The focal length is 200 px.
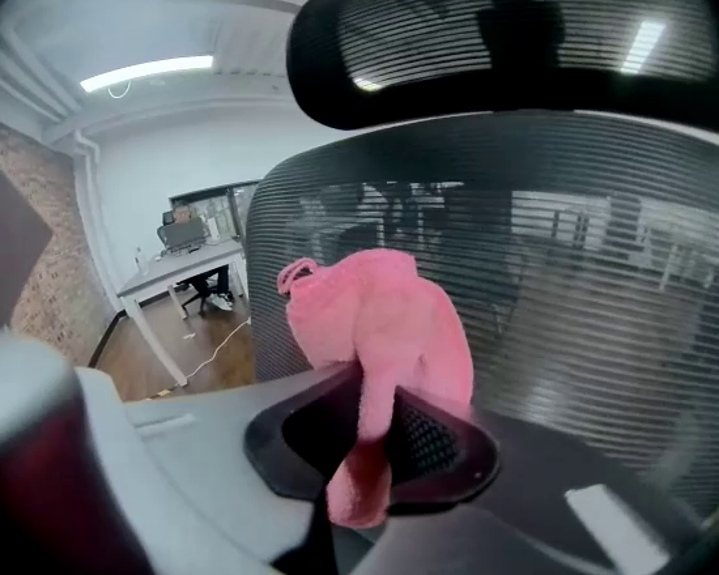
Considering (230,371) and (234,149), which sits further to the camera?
(234,149)

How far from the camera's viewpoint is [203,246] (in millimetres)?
1324

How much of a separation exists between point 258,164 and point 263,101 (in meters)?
0.987

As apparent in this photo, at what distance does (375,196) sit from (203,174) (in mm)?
3460

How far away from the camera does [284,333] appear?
0.570 ft

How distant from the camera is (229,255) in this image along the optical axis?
106.3 cm

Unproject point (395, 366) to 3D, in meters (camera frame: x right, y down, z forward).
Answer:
(0.016, 0.037, 0.087)

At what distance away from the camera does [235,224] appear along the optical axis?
2.876 m

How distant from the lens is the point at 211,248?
1.210m

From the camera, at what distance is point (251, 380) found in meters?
1.134

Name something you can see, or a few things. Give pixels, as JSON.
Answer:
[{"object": "mesh", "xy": [585, 293]}, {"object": "cloth", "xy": [377, 312]}]

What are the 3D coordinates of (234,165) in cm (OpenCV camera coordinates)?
(-194.7, -181.0, 243.3)

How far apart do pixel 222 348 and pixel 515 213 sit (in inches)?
72.98

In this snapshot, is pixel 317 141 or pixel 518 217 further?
pixel 317 141

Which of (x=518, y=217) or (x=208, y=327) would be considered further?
(x=208, y=327)

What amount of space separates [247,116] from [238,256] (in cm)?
285.4

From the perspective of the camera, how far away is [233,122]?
7.000ft

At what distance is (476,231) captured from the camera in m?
0.093
